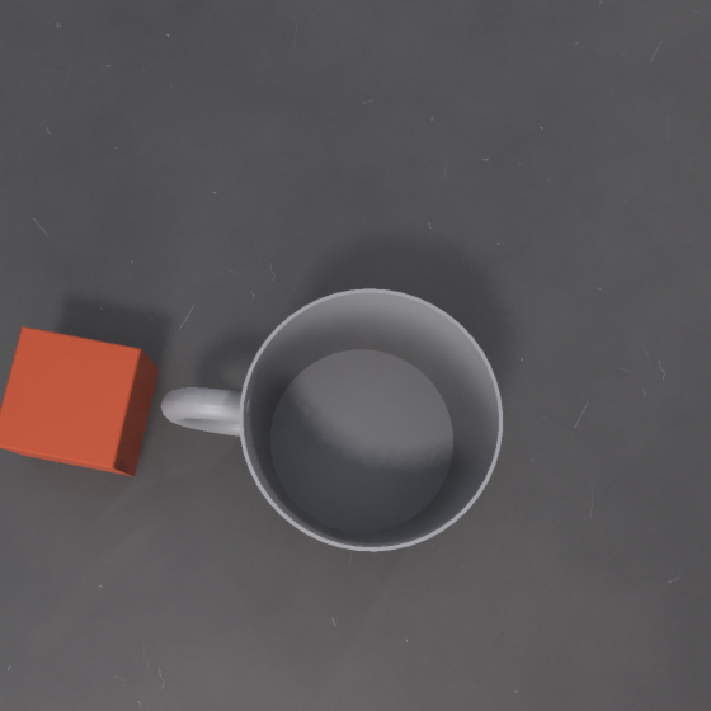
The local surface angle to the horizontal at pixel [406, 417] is 0 degrees.
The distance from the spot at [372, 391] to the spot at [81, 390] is 10.6 cm.
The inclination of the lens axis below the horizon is 79 degrees.
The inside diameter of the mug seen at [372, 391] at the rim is 7.9 cm.
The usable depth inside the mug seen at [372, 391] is 6.7 cm.
